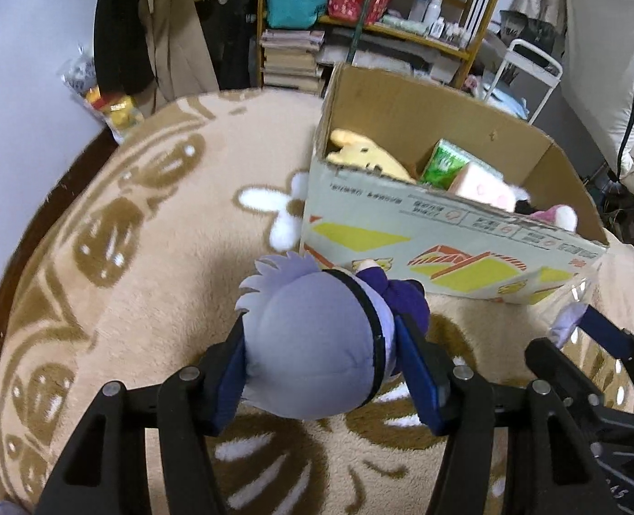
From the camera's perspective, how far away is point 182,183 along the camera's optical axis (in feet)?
0.834

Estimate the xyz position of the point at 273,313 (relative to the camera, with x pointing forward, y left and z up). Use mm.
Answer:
(97, 15, -20)

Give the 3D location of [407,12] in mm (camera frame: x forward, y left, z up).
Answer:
(623, -293, 801)

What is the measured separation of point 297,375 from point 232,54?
108.0 centimetres

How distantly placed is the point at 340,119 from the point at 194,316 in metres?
0.211

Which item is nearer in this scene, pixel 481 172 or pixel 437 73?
pixel 481 172

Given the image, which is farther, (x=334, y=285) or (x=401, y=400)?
(x=401, y=400)

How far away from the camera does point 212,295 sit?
201 millimetres

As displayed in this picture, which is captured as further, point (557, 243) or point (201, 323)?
point (201, 323)

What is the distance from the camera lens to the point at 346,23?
0.615 meters

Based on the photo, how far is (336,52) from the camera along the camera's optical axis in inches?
28.83

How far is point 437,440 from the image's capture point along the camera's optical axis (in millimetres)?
166

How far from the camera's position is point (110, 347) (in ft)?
0.563

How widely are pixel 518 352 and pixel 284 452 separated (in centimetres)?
21.9

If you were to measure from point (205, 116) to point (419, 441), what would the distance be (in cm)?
43.0

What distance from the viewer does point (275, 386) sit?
3.78 inches

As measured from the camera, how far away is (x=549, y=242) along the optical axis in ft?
0.444

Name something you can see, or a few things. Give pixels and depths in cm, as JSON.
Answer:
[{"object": "cardboard box", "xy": [421, 240], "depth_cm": 15.6}, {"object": "beige patterned rug", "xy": [148, 267], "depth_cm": 20.8}, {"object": "green pack", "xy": [444, 163], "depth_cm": 23.1}, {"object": "yellow plush", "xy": [366, 154], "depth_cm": 22.1}, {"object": "plush doll", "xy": [312, 340], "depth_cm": 9.5}]
